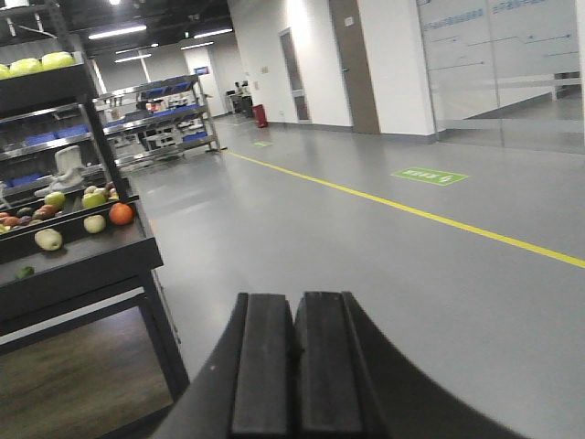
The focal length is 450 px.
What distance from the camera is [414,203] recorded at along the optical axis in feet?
11.421

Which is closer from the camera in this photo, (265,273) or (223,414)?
(223,414)

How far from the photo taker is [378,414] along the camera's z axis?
7.3cm

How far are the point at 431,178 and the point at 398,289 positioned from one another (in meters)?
1.872

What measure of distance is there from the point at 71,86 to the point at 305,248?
1891mm

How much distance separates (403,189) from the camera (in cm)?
385.1

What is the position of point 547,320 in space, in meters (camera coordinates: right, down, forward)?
(1.033, 0.472, 1.838)

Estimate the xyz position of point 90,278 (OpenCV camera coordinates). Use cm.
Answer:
(-62.3, 23.2, 141.3)

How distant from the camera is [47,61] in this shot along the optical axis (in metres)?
1.639

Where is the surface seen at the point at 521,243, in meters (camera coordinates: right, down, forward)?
(1.258, 0.220, 2.493)

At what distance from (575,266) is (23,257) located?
243.0 centimetres

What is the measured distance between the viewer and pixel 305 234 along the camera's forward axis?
3.376 m

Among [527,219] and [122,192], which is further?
[527,219]

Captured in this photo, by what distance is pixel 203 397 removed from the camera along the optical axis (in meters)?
0.079

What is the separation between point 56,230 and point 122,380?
2.528 feet

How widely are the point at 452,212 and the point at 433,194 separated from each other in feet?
1.467

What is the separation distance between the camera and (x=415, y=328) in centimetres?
198.4

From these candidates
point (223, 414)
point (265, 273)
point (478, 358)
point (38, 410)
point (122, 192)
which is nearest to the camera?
point (223, 414)

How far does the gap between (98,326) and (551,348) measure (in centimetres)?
160.9

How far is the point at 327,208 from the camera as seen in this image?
12.583 ft

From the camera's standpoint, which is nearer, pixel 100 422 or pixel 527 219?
pixel 100 422

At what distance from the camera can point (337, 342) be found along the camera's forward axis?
9.4 centimetres

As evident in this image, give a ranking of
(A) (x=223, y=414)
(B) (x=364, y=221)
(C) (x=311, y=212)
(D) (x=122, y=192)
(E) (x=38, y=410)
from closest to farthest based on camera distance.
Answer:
(A) (x=223, y=414), (E) (x=38, y=410), (D) (x=122, y=192), (B) (x=364, y=221), (C) (x=311, y=212)
